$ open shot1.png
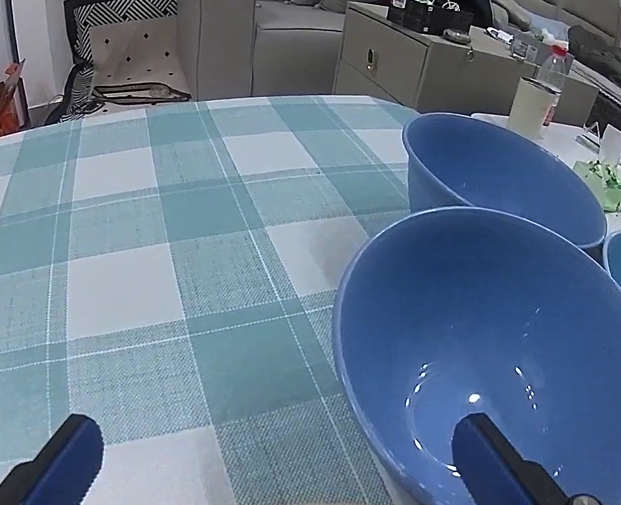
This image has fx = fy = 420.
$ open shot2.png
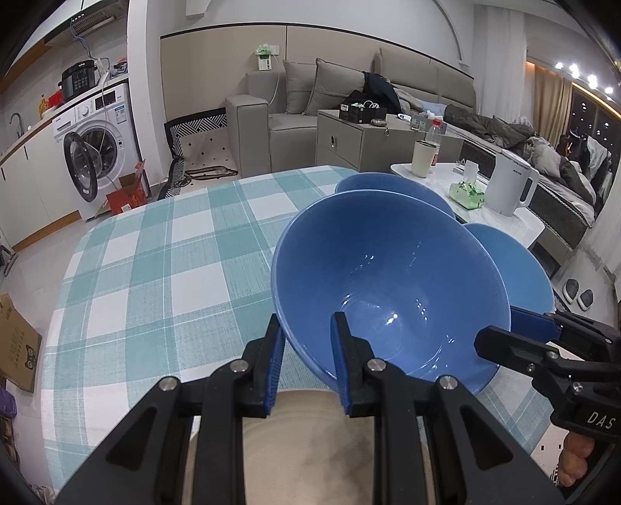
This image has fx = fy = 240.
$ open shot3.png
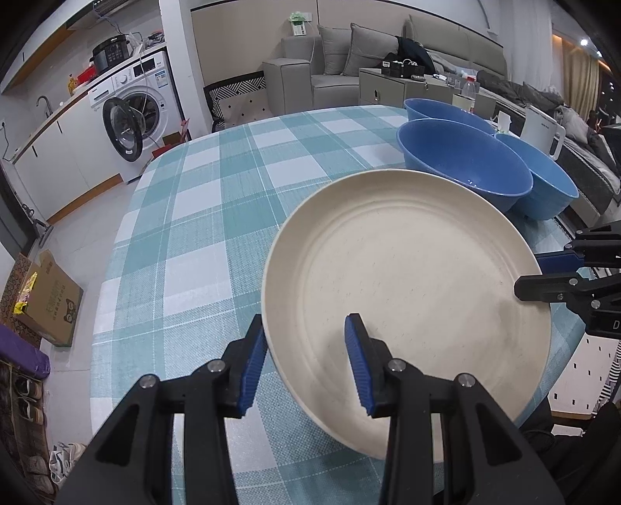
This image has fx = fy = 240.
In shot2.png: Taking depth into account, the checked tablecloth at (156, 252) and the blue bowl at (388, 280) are 13.5 inches apart.
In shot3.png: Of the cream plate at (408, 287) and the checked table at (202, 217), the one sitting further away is the checked table.
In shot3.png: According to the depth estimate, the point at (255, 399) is 5.9 inches from the camera.
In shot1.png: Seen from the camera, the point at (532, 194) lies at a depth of 12.9 inches.
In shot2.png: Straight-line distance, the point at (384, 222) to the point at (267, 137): 51.0 inches.
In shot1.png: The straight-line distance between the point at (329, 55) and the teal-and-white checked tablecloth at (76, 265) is 51.8 inches.
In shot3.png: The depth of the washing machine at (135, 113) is 35.7 inches.
